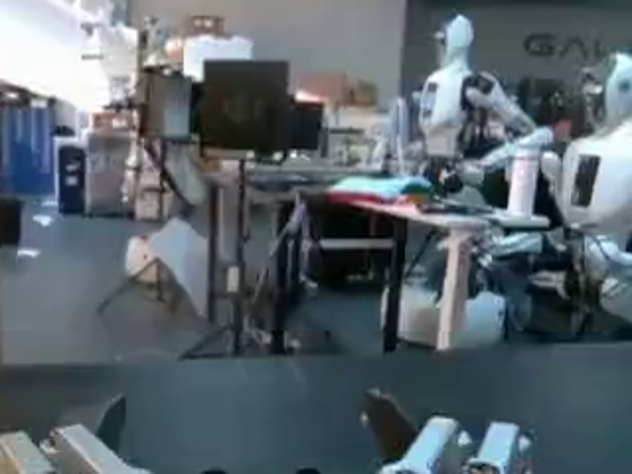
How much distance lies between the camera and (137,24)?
283.48 inches

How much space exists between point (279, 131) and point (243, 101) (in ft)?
0.569

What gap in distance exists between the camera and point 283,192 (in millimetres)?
2549

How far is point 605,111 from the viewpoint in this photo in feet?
7.295

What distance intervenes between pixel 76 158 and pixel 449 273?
18.803ft

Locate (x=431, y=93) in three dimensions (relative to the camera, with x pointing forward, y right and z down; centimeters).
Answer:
(331.7, 54.5, -69.6)

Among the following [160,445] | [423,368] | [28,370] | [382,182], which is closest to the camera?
[160,445]

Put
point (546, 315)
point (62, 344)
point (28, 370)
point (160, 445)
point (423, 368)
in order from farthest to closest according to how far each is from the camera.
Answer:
point (546, 315)
point (62, 344)
point (423, 368)
point (28, 370)
point (160, 445)

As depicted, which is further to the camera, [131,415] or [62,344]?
[62,344]

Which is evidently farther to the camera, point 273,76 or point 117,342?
point 117,342

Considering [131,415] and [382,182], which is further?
[382,182]

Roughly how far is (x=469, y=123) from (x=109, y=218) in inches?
172.14

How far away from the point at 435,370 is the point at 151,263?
3.248 meters

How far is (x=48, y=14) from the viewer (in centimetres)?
693.2

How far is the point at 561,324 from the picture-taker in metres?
3.469

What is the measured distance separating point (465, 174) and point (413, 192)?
3.288ft

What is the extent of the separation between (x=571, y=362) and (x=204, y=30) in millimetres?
7223

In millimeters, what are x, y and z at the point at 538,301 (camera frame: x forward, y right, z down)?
(3672, 1159, 345)

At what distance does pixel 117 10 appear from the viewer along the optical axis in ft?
23.422

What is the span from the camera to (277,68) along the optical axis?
2381 millimetres

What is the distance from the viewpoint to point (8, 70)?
6850mm

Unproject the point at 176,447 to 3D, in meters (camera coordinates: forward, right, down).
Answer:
(0.495, -0.109, 0.164)

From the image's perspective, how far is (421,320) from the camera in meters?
3.110
